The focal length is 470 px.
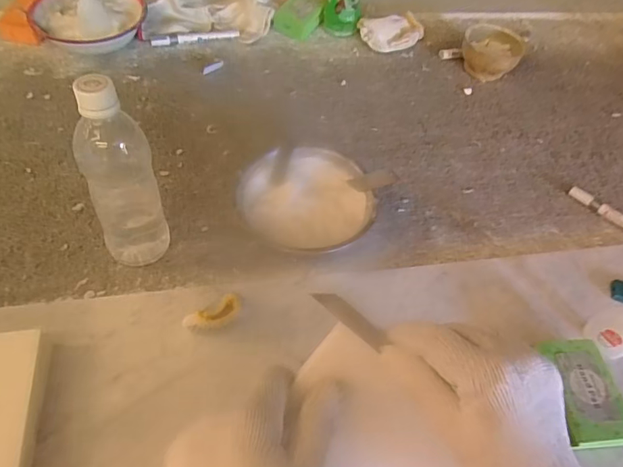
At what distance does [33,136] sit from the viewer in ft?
2.000

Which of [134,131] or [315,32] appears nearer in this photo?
[134,131]

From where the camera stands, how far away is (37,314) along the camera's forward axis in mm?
457

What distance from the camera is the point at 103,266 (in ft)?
1.652

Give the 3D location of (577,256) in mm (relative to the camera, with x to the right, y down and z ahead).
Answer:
(321, 27, 569)

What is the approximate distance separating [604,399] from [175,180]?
0.511m

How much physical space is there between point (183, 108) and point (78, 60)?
0.190 m

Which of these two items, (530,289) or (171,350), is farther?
(530,289)

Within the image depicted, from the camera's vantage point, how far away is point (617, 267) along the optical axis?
0.560 metres

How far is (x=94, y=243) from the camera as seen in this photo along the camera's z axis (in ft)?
1.708

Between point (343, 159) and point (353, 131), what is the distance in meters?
0.123

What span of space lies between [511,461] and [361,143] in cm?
48.2

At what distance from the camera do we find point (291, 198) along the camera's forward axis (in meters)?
0.544

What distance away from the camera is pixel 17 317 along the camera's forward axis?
45.3 centimetres

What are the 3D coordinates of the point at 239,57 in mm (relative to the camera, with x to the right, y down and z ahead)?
(-115, -283, 755)

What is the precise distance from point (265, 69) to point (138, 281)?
41.1 centimetres

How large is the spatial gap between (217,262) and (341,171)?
18.1 centimetres

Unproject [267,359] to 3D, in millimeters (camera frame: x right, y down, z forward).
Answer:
(-42, 120, 450)

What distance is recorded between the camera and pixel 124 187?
0.439 metres

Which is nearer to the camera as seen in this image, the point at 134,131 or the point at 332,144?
the point at 134,131

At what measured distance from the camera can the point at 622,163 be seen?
27.02 inches

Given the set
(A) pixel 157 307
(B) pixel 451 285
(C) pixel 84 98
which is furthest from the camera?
(B) pixel 451 285

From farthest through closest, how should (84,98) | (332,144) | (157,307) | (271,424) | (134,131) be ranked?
(332,144) → (157,307) → (134,131) → (84,98) → (271,424)
